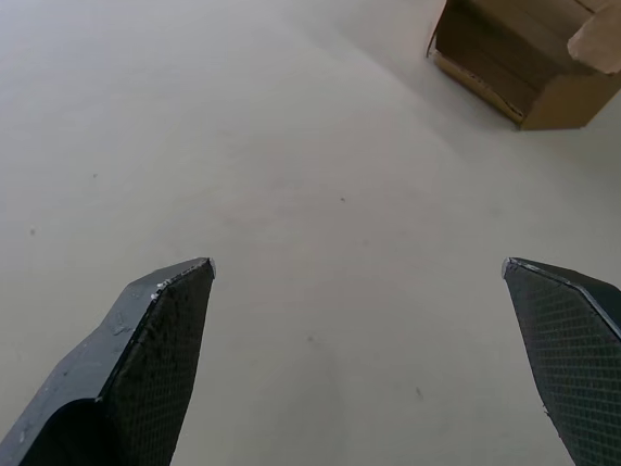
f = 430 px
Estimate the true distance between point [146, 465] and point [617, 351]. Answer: About 0.074 m
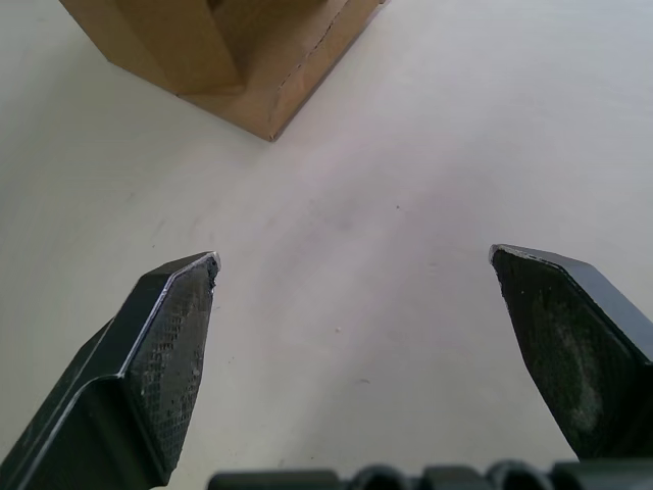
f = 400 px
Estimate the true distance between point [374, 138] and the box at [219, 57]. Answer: About 0.081 m
